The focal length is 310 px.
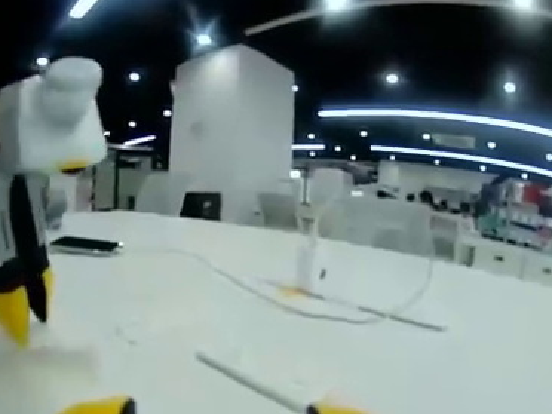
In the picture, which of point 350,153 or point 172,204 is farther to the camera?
point 350,153

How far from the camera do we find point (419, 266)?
2.483 ft

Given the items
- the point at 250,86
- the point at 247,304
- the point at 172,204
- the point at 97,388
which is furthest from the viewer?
the point at 250,86

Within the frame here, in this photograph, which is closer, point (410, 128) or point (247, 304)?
point (247, 304)

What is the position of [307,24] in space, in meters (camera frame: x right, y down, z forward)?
(0.434, -1.979, 2.975)

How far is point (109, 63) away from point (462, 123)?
5.300 m

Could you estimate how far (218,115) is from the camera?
129.29 inches

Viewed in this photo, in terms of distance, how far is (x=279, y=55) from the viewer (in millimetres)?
3672

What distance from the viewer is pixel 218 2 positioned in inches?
100.33

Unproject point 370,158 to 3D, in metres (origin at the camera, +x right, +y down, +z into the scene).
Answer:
(1.671, -0.888, 5.321)

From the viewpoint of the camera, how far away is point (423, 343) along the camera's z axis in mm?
294

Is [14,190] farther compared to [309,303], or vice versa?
[309,303]

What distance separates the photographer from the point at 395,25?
9.131 ft

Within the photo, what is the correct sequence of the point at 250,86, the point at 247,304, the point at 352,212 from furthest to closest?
the point at 250,86
the point at 352,212
the point at 247,304

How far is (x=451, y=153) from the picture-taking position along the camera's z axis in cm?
481.8

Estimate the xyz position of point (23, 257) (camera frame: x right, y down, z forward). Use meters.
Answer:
(-0.192, 0.032, 0.180)

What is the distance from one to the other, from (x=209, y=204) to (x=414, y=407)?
2.764 metres

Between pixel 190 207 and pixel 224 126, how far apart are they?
39.73 inches

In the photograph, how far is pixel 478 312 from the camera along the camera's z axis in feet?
1.365

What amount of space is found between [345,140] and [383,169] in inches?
33.48

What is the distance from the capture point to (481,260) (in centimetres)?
194.7

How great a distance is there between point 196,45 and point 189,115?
0.880 metres

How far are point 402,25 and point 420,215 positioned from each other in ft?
9.128
